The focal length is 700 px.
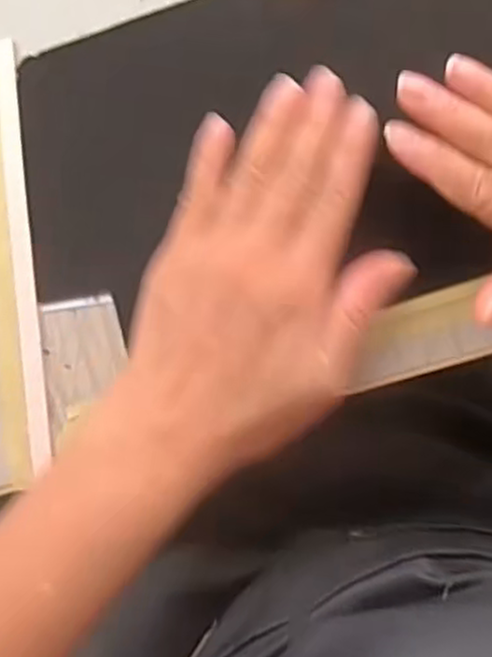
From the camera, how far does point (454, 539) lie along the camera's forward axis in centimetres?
40.1

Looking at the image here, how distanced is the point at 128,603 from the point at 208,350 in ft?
0.739

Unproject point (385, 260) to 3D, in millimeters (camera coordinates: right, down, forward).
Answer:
(58, -29, 290)

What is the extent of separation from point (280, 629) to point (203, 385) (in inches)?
6.81

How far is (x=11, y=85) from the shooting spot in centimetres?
34.4

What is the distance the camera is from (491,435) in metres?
0.443

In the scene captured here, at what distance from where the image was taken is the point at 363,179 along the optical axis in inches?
11.73

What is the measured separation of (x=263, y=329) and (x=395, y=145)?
9.4cm

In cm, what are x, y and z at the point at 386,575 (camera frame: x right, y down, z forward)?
(7.2, 12.0, 38.1)

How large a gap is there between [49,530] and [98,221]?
0.141 metres

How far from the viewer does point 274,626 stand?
399mm

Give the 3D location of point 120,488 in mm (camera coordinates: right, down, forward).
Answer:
(-46, 57, 284)

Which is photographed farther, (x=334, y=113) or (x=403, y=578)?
(x=403, y=578)

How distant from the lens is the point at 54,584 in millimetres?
279

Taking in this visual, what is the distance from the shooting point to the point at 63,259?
34.9 centimetres

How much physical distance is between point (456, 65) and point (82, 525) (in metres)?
0.232

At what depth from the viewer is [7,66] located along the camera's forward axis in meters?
0.343

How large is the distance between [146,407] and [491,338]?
0.154 meters

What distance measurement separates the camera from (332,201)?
0.976 feet
